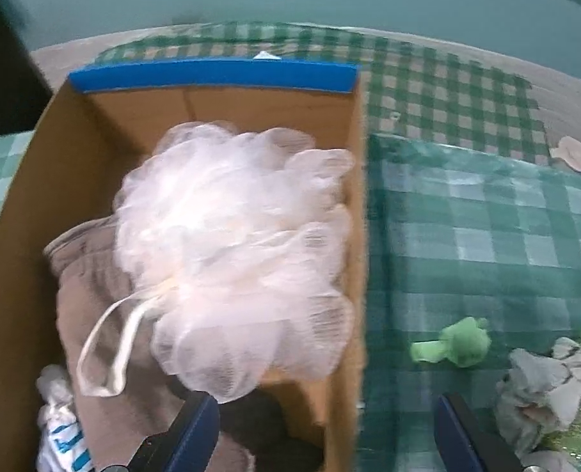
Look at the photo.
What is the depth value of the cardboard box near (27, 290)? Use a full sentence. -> From where the picture was taken, the cardboard box near (27, 290) is about 23.6 cm away.
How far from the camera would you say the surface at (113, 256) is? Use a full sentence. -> The surface at (113, 256) sits 25.0 cm from the camera.
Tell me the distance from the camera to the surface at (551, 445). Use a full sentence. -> The camera is separated from the surface at (551, 445) by 21.3 cm.
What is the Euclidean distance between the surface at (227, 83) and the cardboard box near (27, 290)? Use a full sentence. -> The surface at (227, 83) and the cardboard box near (27, 290) sit about 20.5 cm from each other.
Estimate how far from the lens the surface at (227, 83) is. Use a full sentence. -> The camera is separated from the surface at (227, 83) by 26.7 cm.
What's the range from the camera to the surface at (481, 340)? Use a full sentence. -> The z-distance from the camera to the surface at (481, 340) is 25.2 cm.
